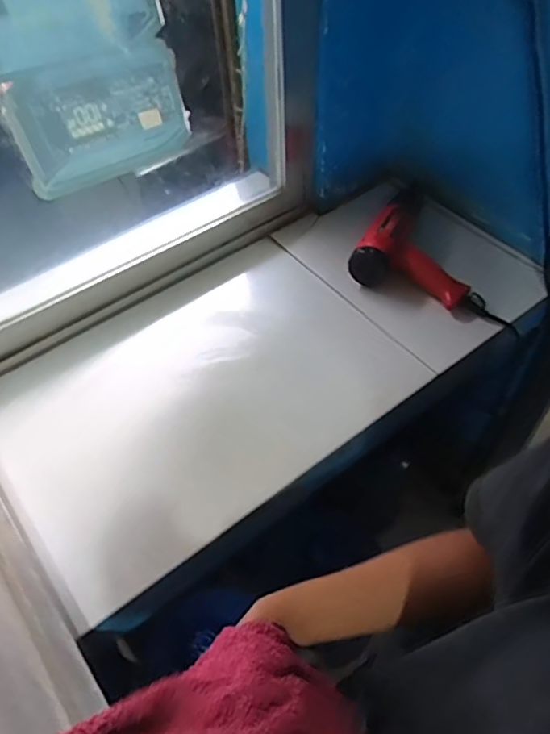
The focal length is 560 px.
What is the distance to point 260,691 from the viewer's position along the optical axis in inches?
16.06

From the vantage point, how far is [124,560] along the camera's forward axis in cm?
68.4

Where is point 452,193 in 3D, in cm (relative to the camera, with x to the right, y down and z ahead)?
(30.6, -29.8, 97.0)

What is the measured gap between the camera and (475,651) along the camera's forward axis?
0.339 meters

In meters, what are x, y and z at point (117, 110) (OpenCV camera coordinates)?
(-0.207, -0.338, 0.741)

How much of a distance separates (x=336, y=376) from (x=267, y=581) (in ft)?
1.521

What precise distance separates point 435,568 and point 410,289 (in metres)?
0.517

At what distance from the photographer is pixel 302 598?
0.487 m

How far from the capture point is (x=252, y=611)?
48.5 centimetres

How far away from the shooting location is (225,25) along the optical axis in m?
1.016

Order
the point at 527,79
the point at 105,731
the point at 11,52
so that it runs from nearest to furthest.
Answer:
the point at 105,731
the point at 11,52
the point at 527,79

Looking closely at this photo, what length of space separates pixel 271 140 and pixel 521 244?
471 mm

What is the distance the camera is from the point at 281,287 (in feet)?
3.081

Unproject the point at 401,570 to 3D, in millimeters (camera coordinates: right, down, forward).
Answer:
(110, 177, 489)

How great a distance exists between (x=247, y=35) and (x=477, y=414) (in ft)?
2.872

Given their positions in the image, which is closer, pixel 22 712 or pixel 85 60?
pixel 22 712

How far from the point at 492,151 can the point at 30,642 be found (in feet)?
2.883

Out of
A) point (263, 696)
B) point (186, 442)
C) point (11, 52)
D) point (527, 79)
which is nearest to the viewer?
point (263, 696)

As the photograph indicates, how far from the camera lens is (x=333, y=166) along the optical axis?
3.325 feet

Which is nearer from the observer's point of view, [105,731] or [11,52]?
[105,731]

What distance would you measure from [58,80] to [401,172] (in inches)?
24.42

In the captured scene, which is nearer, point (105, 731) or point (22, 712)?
point (105, 731)

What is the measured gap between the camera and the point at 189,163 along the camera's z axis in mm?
885
